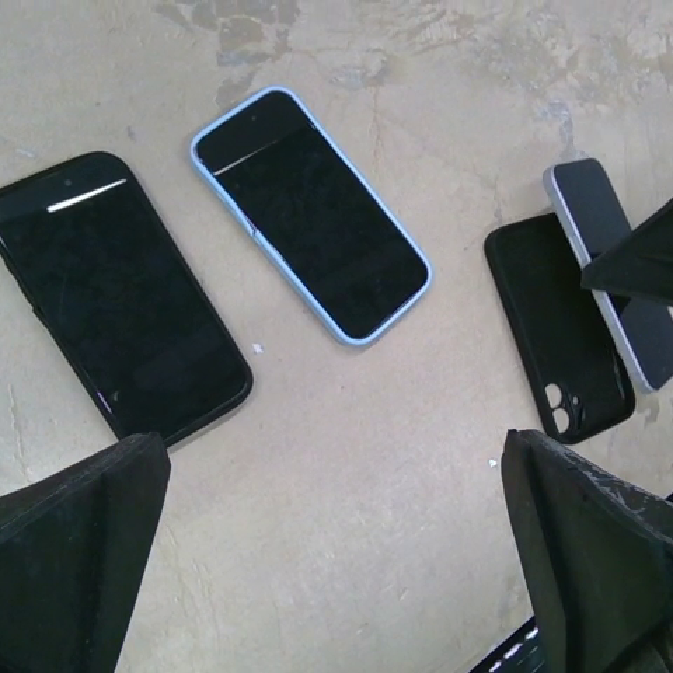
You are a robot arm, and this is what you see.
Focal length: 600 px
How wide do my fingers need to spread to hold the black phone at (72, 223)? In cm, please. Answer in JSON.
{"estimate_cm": 7.3}
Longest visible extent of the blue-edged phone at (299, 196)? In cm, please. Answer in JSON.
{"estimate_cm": 15.2}
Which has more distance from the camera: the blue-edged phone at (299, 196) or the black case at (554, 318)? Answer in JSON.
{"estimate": "black case"}
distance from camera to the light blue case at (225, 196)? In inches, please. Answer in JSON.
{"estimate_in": 13.1}
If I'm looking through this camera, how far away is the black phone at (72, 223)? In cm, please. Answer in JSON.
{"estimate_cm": 30.2}
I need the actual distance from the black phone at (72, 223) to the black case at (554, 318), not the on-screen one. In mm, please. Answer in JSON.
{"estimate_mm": 298}
